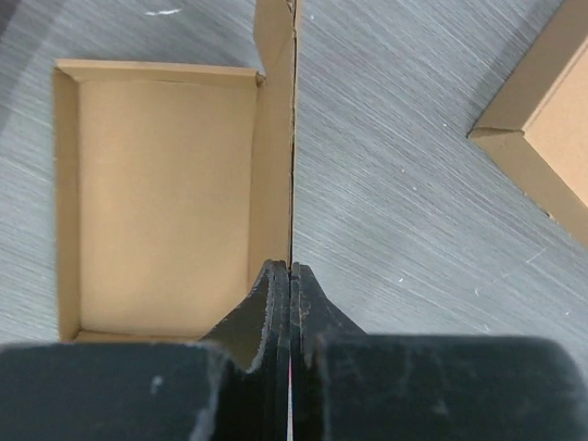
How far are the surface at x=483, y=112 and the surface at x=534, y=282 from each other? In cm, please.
20.5

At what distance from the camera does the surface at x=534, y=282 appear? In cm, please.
46.8

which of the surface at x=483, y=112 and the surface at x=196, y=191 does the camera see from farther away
surface at x=483, y=112

